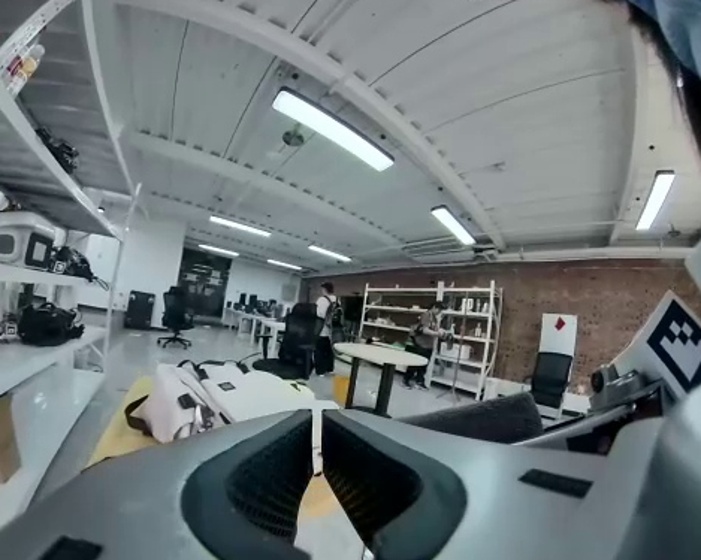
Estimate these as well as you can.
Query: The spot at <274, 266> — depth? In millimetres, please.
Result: The camera is 5526 mm from the spot at <274, 266>.
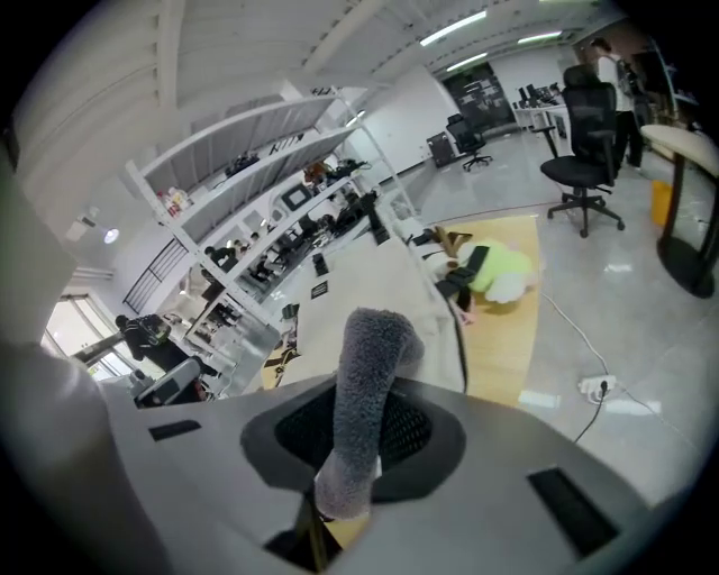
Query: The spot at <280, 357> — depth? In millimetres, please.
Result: The camera is 376 mm from the spot at <280, 357>.
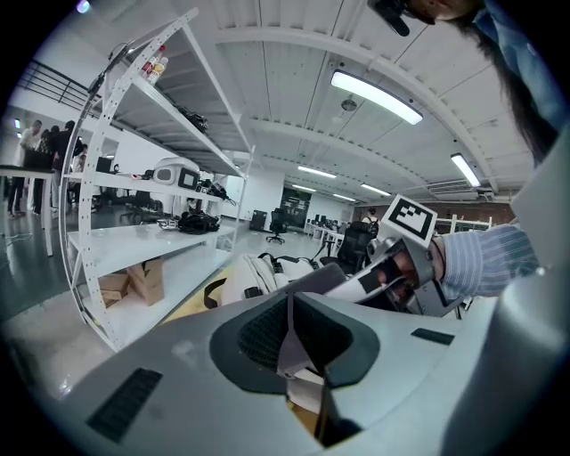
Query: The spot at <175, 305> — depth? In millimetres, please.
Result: The camera is 786 mm from the spot at <175, 305>.
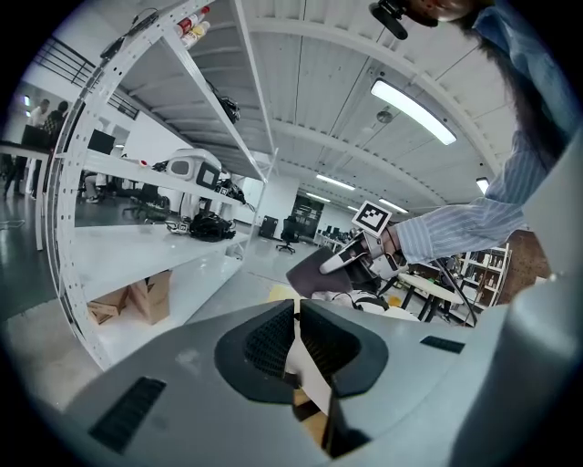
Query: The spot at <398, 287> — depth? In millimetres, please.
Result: The camera is 3522 mm from the spot at <398, 287>.
